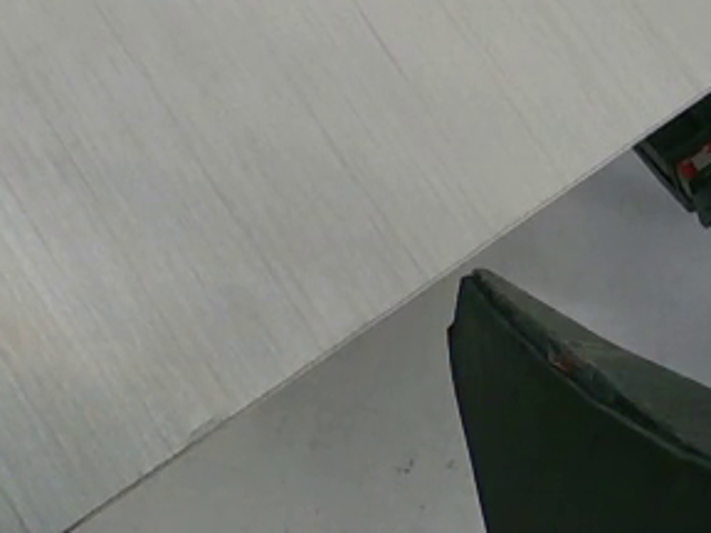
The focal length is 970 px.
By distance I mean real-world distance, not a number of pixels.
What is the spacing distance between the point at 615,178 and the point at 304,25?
48.9cm

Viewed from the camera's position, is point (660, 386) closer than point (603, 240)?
Yes

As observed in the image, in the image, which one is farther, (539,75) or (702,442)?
(539,75)

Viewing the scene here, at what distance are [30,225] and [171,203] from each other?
0.02 metres

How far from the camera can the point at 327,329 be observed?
17.2 centimetres

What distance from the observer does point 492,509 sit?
0.13 metres

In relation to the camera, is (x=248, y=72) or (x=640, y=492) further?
(x=248, y=72)

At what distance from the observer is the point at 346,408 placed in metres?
0.54

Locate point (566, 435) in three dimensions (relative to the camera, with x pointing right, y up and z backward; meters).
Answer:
(0.021, -0.017, -0.105)

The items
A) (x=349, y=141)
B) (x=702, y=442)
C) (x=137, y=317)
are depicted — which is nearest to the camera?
(x=702, y=442)

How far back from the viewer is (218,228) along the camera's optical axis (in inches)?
6.62

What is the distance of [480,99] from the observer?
0.636 ft

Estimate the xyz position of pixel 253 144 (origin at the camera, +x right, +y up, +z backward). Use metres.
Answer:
(-0.019, 0.022, -0.174)

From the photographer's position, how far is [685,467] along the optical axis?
0.08m

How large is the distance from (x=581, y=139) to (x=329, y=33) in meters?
0.06

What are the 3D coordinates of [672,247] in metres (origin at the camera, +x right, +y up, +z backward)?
(0.197, 0.013, -0.644)

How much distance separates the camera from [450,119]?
0.624ft

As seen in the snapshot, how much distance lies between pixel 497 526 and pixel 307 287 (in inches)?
2.24

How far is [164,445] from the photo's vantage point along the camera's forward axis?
6.18 inches

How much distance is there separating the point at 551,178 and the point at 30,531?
11.6cm

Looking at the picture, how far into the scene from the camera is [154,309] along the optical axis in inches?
6.34

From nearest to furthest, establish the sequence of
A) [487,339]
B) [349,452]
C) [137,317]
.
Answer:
1. [487,339]
2. [137,317]
3. [349,452]

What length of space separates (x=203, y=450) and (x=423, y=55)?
354 mm
